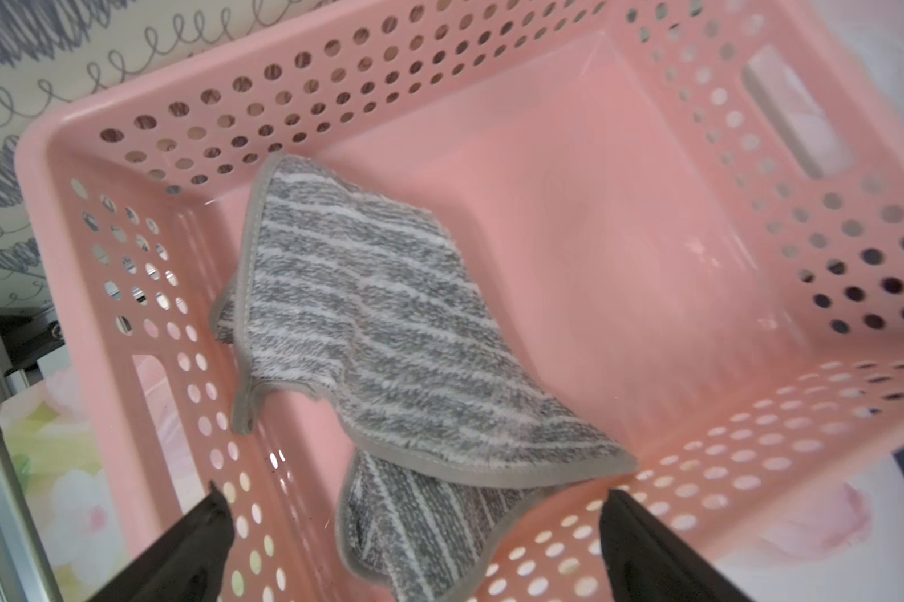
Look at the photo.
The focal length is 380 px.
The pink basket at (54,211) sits 167 mm from the gripper's fingertips.
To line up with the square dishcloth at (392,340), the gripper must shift left.
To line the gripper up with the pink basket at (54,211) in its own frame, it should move 138 mm left and 49 mm up.
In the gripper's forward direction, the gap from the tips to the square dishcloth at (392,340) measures 80 mm.
